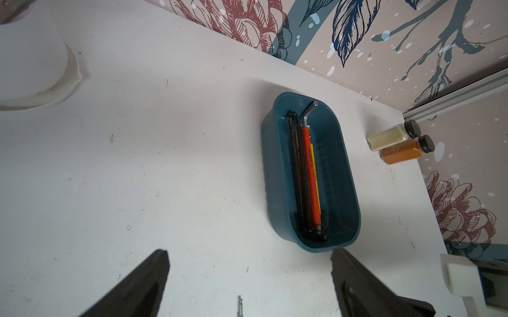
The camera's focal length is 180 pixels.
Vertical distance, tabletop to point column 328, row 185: 0.8 in
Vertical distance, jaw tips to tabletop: 7.0 in
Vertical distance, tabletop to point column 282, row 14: 3.0 in
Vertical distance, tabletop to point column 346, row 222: 1.8 in
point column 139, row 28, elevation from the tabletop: 0.0 in
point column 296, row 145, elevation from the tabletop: 1.0 in
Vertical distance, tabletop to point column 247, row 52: 0.0 in
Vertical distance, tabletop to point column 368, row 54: 3.6 in
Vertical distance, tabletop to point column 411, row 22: 7.2 in
